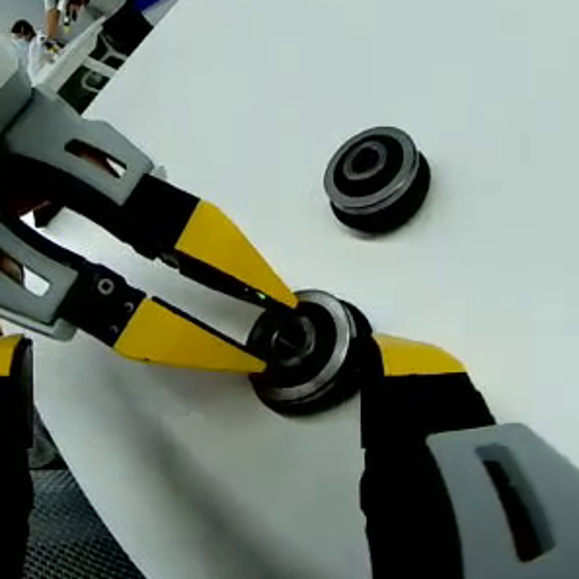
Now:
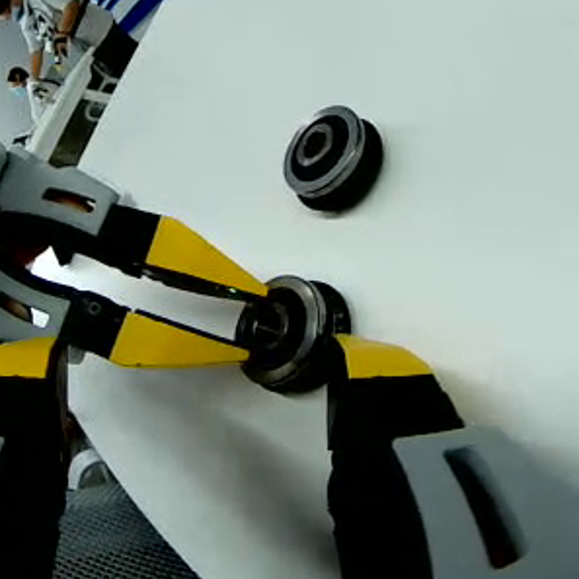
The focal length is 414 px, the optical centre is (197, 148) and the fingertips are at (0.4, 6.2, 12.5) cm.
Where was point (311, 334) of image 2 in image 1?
[339, 357]
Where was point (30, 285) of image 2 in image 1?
[31, 244]
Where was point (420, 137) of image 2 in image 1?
[466, 173]
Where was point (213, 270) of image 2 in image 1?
[245, 269]
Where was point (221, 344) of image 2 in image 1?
[237, 350]
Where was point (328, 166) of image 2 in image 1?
[377, 186]
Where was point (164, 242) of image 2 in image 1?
[198, 229]
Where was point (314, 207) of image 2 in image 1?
[350, 224]
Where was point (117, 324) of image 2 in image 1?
[130, 309]
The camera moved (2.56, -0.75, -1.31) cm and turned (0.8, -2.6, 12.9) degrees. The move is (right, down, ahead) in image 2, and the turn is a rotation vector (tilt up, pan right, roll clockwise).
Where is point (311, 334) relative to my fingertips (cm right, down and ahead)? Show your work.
Same point in image 1: (339, 357)
Lens distortion: too large to triangulate
Depth by eye ≈ 12.0 cm
Right of the camera ≈ 3.7 cm
Down from the camera ≈ 6.0 cm
Offset = (right, down, depth) − fingertips = (3.7, 6.0, 12.0) − (0.4, 6.2, 12.5) = (3.3, -0.2, -0.5) cm
Is that point where the fingertips would close? maybe
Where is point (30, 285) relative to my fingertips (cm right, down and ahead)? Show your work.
Same point in image 1: (31, 244)
Lens distortion: too large to triangulate
Depth by eye ≈ 14.7 cm
Right of the camera ≈ -6.6 cm
Down from the camera ≈ 5.4 cm
Offset = (right, down, depth) − fingertips = (-6.6, 5.4, 14.7) − (0.4, 6.2, 12.5) = (-7.0, -0.8, 2.2) cm
Is that point where the fingertips would close? no
